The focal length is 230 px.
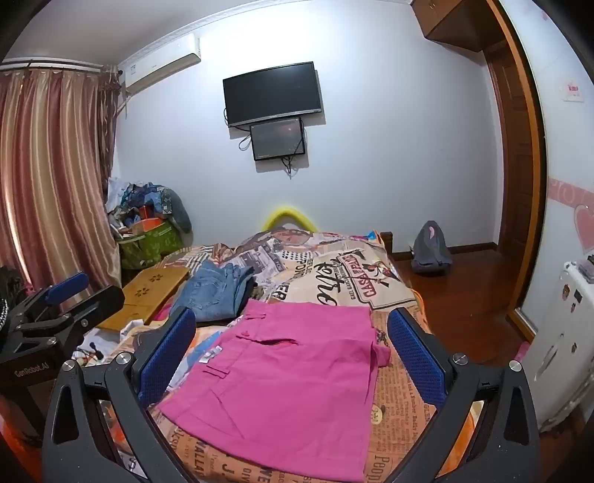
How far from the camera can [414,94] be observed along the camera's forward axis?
1346 millimetres

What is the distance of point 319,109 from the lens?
1.456m

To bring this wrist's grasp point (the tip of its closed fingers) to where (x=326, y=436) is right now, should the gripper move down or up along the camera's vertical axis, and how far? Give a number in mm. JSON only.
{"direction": "down", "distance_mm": 206}

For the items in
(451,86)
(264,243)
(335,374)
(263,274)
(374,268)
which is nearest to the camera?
(335,374)

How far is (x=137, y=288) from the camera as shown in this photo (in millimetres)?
925

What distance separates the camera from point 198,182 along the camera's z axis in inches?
71.60

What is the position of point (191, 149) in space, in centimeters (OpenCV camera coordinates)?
(-85.5, -84.1, 172.0)

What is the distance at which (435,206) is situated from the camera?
1666 mm

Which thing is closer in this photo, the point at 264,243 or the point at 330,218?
the point at 264,243

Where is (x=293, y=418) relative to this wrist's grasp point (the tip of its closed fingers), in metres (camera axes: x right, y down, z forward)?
(0.003, 0.193, 0.114)

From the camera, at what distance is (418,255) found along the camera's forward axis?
1.587 metres

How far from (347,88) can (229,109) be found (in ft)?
3.066

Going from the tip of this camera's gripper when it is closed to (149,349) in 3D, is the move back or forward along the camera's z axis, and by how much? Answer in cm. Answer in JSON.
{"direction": "back", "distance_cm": 5.6}

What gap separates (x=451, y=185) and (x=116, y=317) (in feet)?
7.959

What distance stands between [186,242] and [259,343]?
1862mm

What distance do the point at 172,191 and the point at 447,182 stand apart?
2.385 meters

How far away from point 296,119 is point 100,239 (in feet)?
6.100

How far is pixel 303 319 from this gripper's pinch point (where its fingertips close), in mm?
420

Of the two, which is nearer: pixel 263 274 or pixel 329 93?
pixel 263 274

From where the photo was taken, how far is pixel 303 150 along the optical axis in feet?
5.193

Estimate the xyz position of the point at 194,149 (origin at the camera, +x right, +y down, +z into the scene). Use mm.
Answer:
(-816, -828, 1719)

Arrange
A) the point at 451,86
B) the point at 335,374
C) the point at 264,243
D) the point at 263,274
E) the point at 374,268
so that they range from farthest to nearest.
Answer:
the point at 451,86, the point at 264,243, the point at 263,274, the point at 374,268, the point at 335,374

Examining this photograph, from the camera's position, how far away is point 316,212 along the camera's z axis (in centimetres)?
181.5

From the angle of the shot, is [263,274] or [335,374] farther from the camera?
[263,274]

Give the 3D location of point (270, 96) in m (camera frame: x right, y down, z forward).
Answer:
(-0.147, -1.123, 1.450)

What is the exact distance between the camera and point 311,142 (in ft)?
5.301

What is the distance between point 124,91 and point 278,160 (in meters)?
1.934
